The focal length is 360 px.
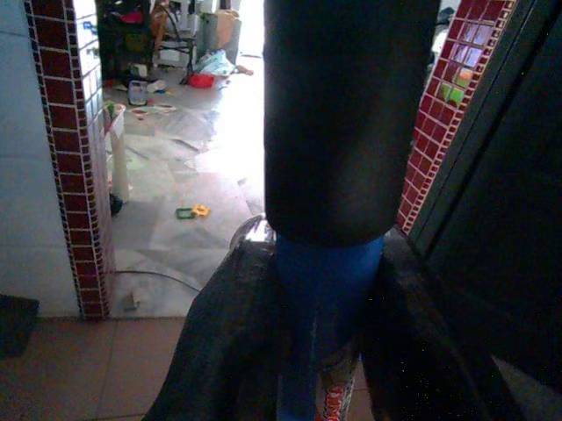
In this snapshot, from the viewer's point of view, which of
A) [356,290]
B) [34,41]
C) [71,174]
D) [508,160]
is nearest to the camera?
[356,290]

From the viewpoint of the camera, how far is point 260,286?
6.3 cm

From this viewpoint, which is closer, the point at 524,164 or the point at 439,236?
the point at 524,164

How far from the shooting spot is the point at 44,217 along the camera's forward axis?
2.555 ft

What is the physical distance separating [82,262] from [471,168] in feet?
3.349

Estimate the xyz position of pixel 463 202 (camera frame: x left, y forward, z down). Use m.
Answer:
(-0.495, 0.989, -0.011)

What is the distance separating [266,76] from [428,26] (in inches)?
1.14

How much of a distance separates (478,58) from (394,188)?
3.131 ft

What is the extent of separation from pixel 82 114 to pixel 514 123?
95.8 cm

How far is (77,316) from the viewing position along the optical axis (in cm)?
94.0

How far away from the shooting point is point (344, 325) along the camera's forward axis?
7.2 centimetres

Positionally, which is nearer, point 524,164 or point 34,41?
point 34,41

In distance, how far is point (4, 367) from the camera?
32.08 inches

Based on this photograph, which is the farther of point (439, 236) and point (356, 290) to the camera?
point (439, 236)

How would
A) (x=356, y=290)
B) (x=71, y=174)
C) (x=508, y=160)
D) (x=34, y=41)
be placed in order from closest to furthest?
(x=356, y=290), (x=34, y=41), (x=71, y=174), (x=508, y=160)

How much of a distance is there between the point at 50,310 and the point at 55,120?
1.710ft

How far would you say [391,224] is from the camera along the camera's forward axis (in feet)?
0.210

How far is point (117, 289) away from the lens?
3.452 feet

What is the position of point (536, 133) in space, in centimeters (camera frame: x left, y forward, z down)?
(-59.3, 84.5, -17.1)

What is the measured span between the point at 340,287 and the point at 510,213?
1039mm

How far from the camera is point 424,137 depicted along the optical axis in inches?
39.62

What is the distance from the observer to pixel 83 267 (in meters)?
0.858

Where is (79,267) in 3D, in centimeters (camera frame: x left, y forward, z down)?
(49.4, 85.6, 14.9)
